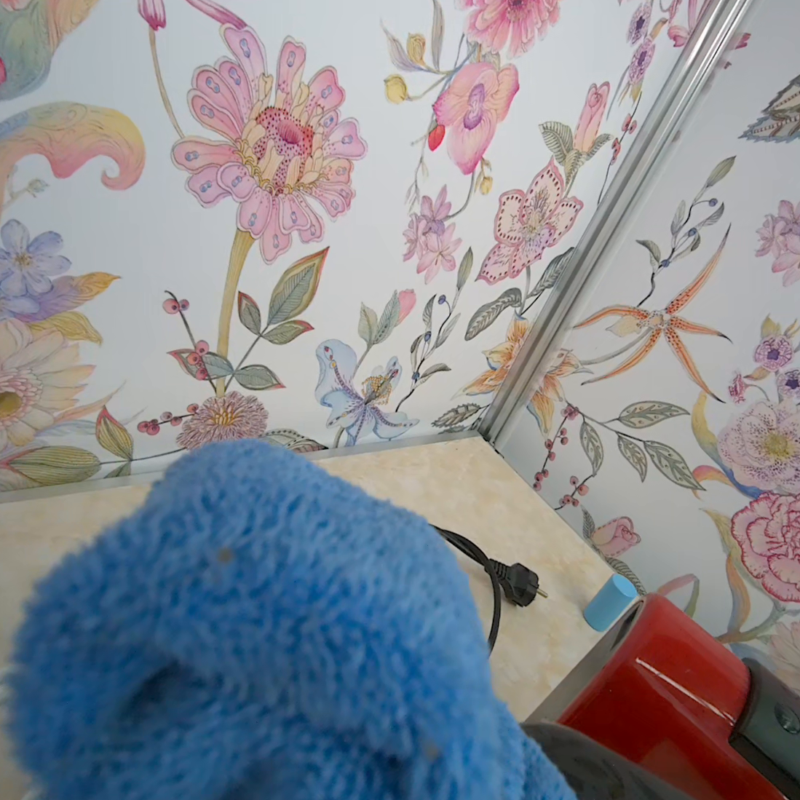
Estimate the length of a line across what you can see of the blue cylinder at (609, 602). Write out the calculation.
True size ≈ 6.4 cm
Edges: (591, 625), (629, 579)
Size in the image = √((629 - 591)² + (625 - 579)²) = 60 px
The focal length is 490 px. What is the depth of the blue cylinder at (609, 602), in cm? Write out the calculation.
Distance = focal length · true size / size in the image = 490 · 6.4 / 60 = 52.3 cm
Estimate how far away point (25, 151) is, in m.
0.288
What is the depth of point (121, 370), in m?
0.398
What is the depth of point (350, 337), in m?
0.535
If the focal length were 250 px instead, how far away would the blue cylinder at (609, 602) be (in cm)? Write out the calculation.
Distance = focal length · true size / size in the image = 250 · 6.4 / 60 = 26.7 cm
